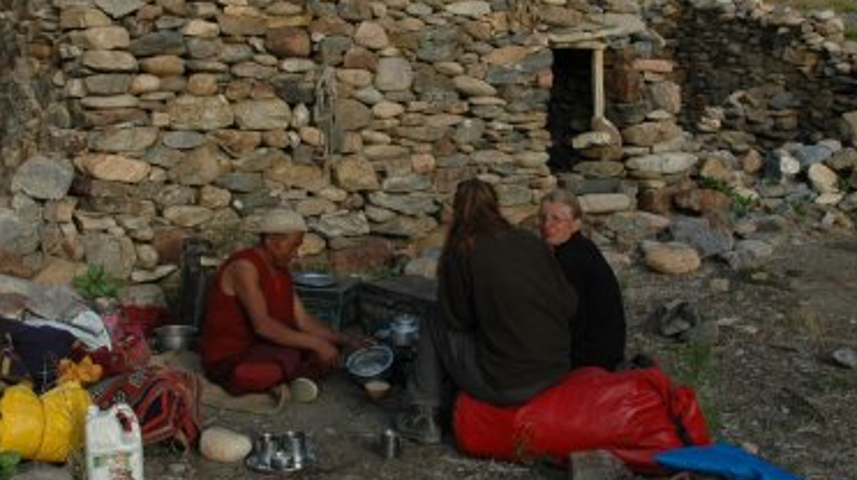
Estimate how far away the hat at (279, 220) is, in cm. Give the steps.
Edge pixels: (252, 222), (305, 222)
Physical size ~ 21.8 cm
Apparent size = 305 - 252 = 53 px
Focal length ~ 1250 px
Distance from the camera = focal length * physical size / apparent size = 1250 * 21.8 / 53 = 514.2 cm
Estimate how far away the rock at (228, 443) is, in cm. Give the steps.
Edge pixels: (198, 445), (252, 445)
Physical size ~ 18.6 cm
Apparent size = 252 - 198 = 54 px
Distance from the camera = focal length * physical size / apparent size = 1250 * 18.6 / 54 = 430.6 cm
